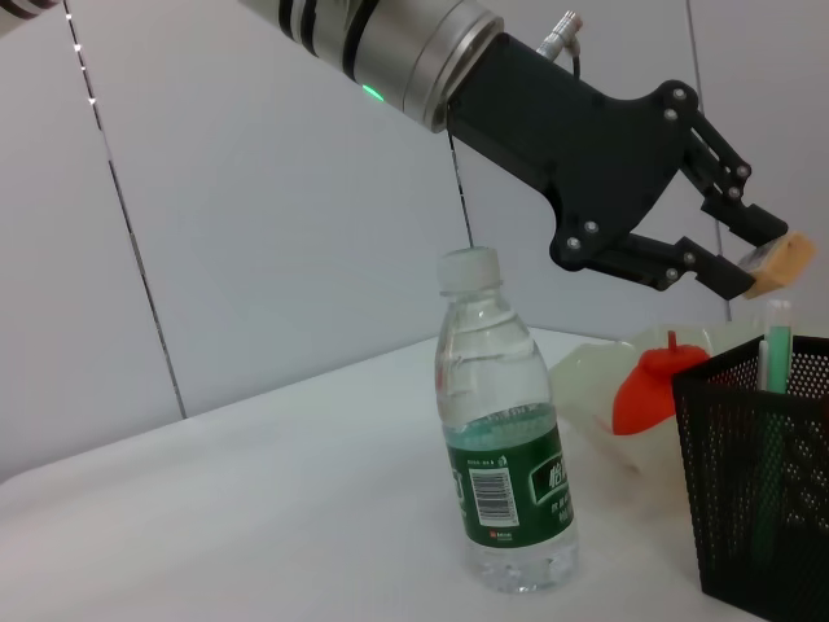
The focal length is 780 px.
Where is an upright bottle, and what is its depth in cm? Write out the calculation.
Position in the image: (501, 442)
Edge pixels: (462, 249), (535, 590)
Apparent size = √((535 - 462)² + (590 - 249)²) = 349 px
True size ≈ 17.8 cm
Depth = focal length × true size / apparent size = 780 × 17.8 / 349 = 39.8 cm
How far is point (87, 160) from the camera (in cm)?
82.0
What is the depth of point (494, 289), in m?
0.391
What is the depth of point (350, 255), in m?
0.955
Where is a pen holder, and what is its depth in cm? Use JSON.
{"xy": [763, 481], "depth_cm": 32.9}
